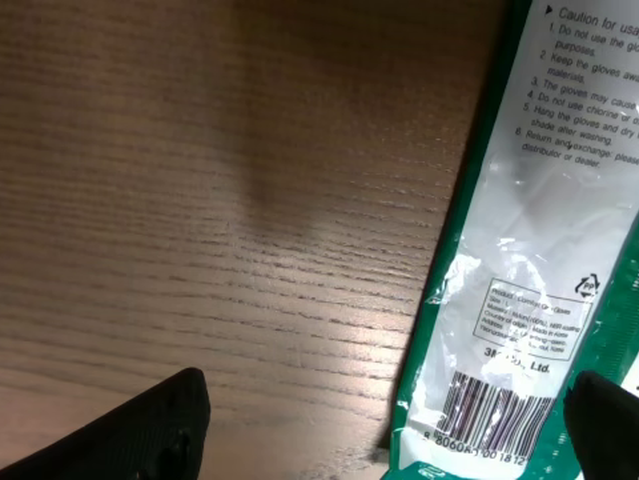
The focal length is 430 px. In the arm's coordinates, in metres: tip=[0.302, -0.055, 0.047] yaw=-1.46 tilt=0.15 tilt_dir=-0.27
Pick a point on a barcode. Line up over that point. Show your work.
Barcode: at (493, 420)
Going straight down, the gripper lands at: (373, 291)
Offset right in the image ~ 0.041 m
Offset up in the image ~ -0.045 m
Image right, in the arm's axes = (cos(yaw), sin(yaw)) = (cos(-1.46), sin(-1.46)) = (0.111, -0.994)
Image up, in the arm's axes = (-sin(yaw), cos(yaw)) = (0.994, 0.111)
Move = offset right * image right + offset up * image up = 0.041 * (0.111, -0.994) + (-0.045) * (0.994, 0.111) = (-0.040, -0.046) m
New position = tip + move = (0.302, -0.055) + (-0.040, -0.046) = (0.262, -0.101) m
Distance to move = sqrt((-0.040)**2 + (-0.046)**2) = 0.061 m
Lined up to begin with (within 0.02 m)? 0.061 >= 0.02, so no
